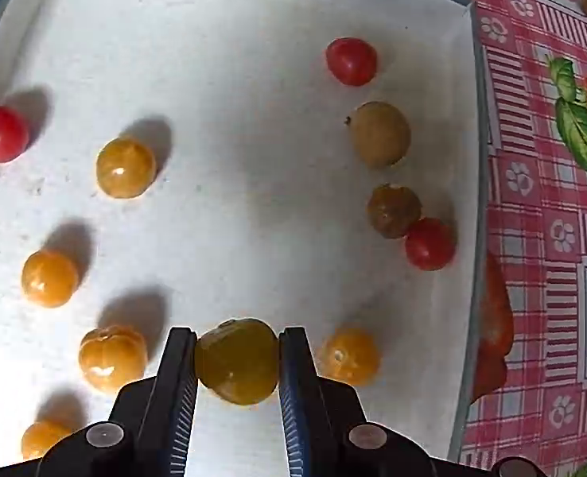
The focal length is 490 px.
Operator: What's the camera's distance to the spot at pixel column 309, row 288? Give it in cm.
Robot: Its depth is about 19.4cm.
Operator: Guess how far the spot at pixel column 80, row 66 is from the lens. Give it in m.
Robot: 0.188m or so.
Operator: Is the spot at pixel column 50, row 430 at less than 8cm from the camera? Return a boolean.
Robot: False
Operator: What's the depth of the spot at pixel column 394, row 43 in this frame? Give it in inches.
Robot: The camera is 9.0in from the spot at pixel column 394, row 43.
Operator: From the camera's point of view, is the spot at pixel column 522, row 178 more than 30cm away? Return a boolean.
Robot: False
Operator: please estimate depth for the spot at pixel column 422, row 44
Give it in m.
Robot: 0.234m from the camera.
